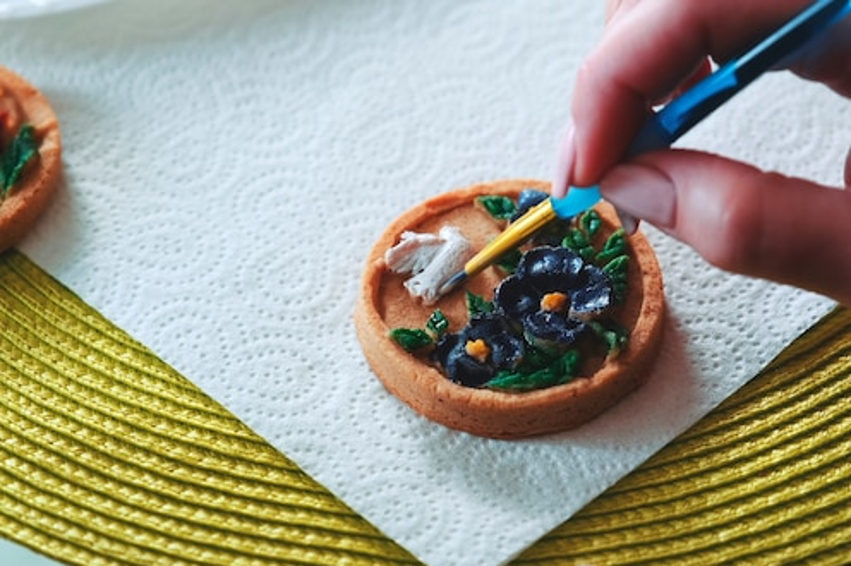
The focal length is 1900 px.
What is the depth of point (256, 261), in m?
0.496
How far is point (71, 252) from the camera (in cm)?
49.6
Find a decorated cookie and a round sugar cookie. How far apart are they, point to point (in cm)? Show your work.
Decorated cookie: pixel (510, 314), depth ≈ 45.9 cm
Round sugar cookie: pixel (486, 400), depth ≈ 44.9 cm
Offset across the image ≈ 2.1 cm
Depth offset = 45.9 - 44.9 = 1.0 cm
Total distance = √(offset across the image² + depth offset²) = √(2.1² + 1.0²) = 2.3 cm
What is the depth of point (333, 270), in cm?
49.5
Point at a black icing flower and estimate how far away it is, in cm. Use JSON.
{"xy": [555, 294], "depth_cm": 45.9}
